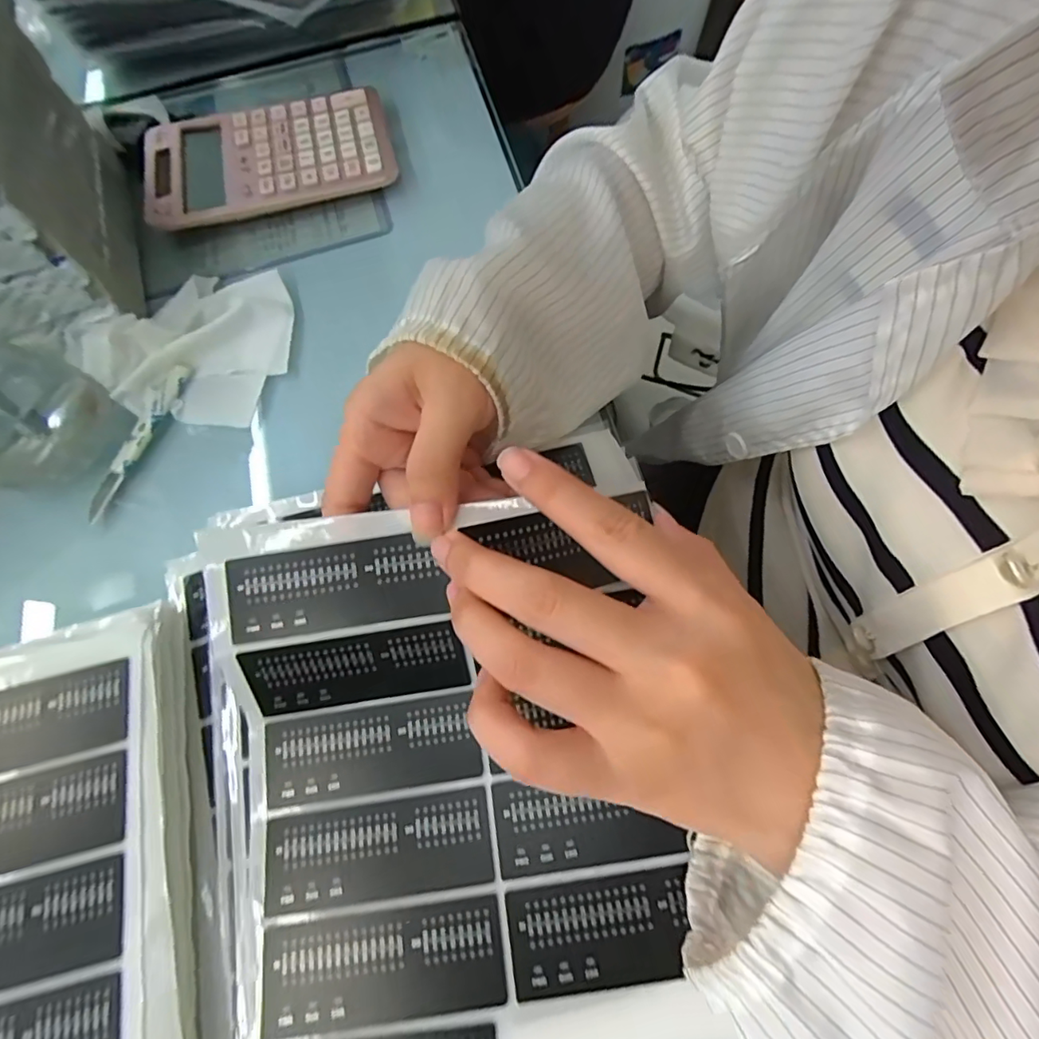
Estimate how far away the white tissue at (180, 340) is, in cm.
33.8
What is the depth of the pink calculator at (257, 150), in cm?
38.9
